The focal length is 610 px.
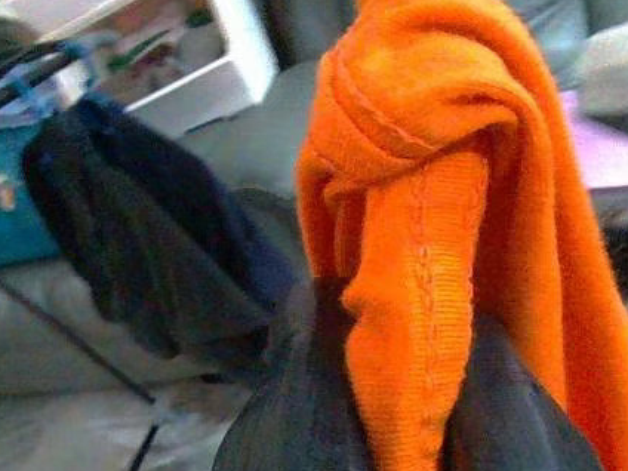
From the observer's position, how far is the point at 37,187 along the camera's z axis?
0.89m

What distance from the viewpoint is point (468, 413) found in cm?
5.9

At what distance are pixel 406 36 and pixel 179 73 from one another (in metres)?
1.24

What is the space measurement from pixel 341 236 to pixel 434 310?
0.080 ft

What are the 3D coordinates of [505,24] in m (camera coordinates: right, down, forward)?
(0.023, -0.025, 0.071)

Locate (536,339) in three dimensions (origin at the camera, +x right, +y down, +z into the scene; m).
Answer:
(0.032, 0.015, 0.082)

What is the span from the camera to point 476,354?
68 mm

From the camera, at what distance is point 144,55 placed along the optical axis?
129.5cm

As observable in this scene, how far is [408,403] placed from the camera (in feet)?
0.20

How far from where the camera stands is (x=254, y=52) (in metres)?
1.32

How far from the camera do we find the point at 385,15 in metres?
0.07

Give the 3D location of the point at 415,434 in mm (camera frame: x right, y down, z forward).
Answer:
(10, 20, 59)

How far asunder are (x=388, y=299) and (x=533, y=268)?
2.6 cm

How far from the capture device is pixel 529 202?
0.243 ft

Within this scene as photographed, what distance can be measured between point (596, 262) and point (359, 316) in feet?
0.13

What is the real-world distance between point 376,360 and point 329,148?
2.7cm

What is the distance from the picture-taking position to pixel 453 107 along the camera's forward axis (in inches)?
2.55
